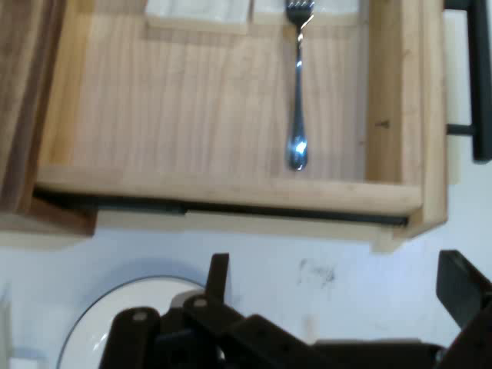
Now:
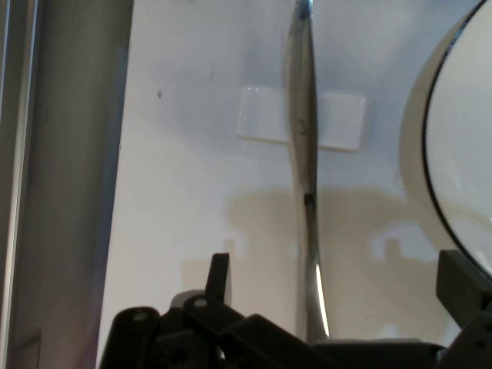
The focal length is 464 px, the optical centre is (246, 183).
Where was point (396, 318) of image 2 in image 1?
out of view
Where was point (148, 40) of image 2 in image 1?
out of view
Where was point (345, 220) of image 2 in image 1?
out of view
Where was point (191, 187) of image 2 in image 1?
out of view
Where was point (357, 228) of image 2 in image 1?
out of view
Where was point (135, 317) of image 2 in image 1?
on the gripper
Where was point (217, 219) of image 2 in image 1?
out of view
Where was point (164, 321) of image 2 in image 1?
on the gripper
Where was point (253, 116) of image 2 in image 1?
out of view
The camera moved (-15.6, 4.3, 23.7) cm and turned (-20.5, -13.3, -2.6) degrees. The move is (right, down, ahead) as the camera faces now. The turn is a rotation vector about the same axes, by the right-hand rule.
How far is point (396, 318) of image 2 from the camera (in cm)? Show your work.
Match in image 1: out of view, so can't triangulate
Estimated depth ≈ 27.1 cm
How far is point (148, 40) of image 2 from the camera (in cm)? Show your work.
Match in image 1: out of view, so can't triangulate
Estimated depth ≈ 31.3 cm
